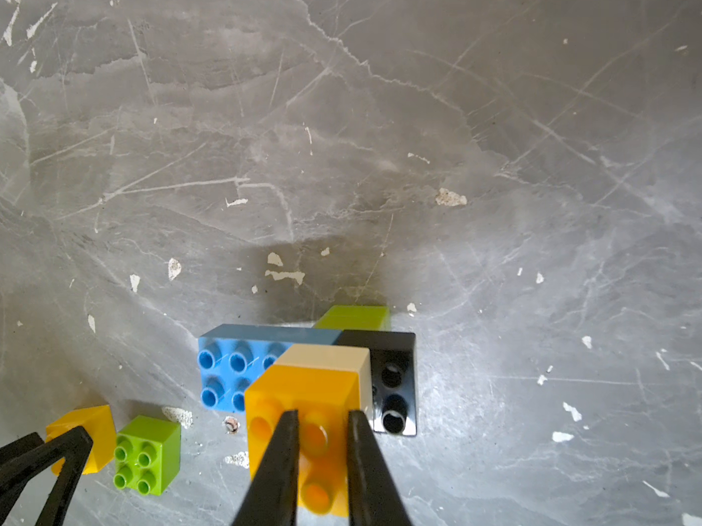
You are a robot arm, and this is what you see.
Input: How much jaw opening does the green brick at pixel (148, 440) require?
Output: 3.9 cm
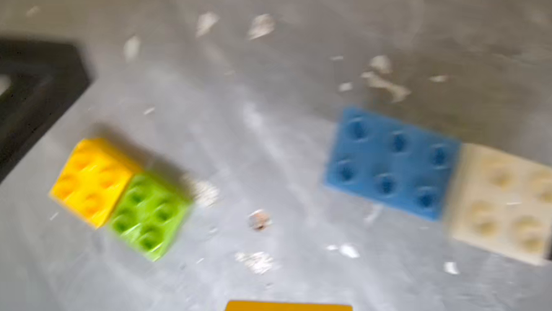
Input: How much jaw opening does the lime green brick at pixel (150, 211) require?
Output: 3.3 cm
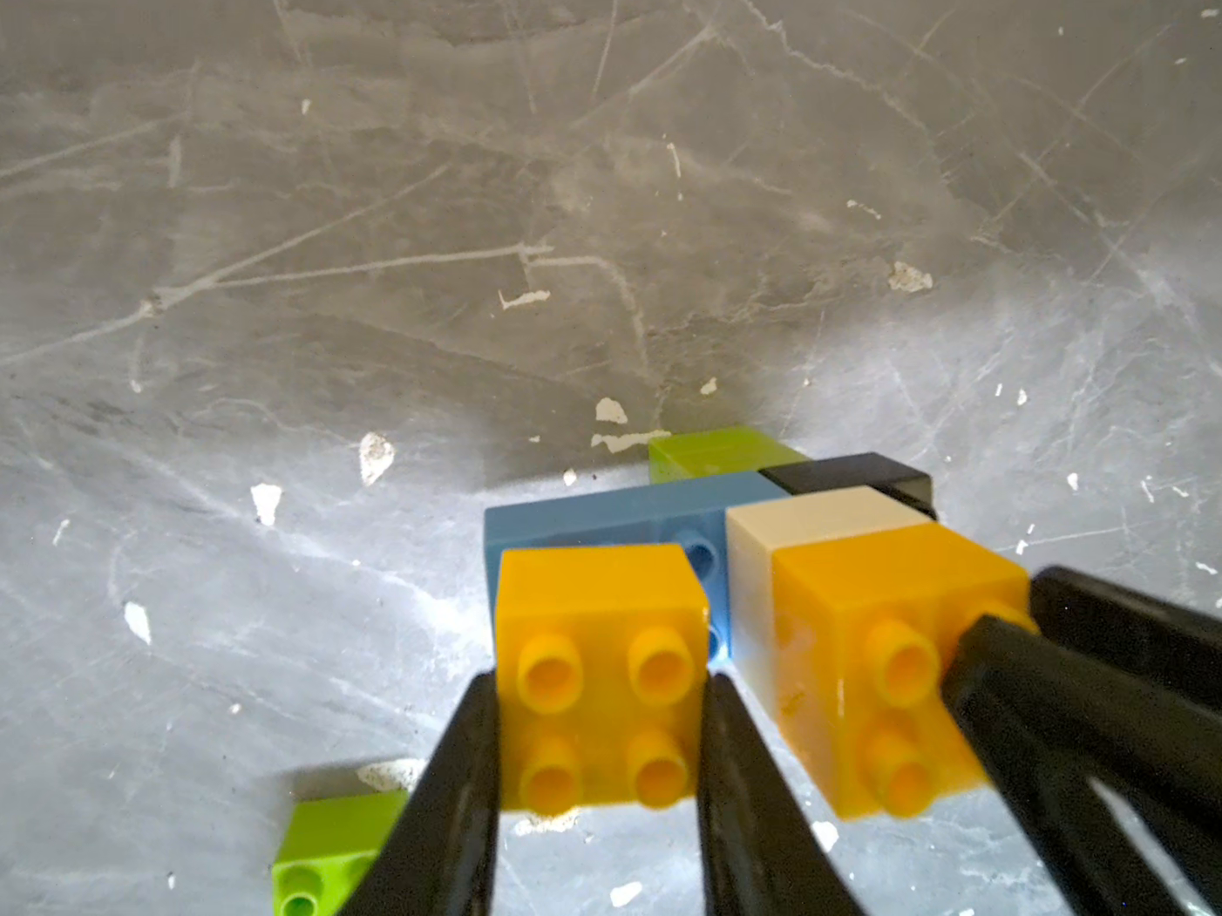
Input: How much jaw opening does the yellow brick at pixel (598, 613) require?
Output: 3.0 cm
